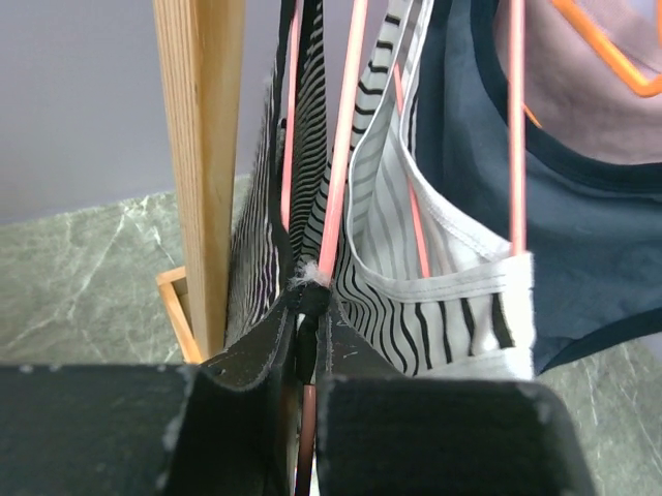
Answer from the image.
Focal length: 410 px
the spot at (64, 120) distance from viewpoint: 46.2 centimetres
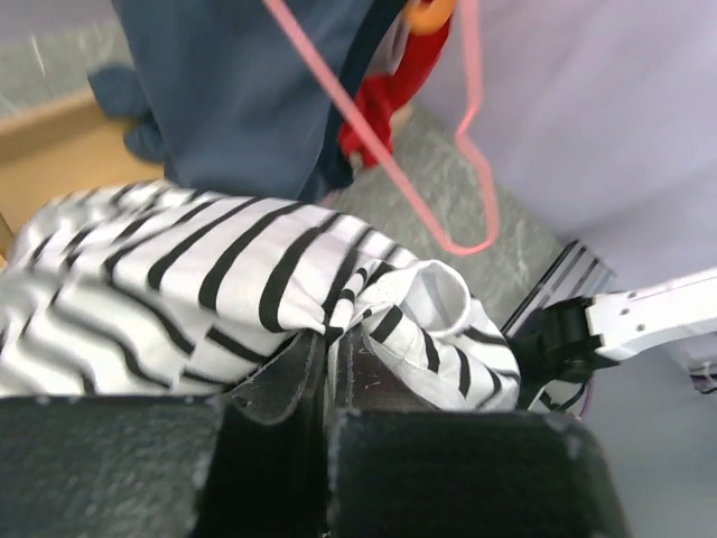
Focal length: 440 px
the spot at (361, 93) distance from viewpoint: 52.8 centimetres
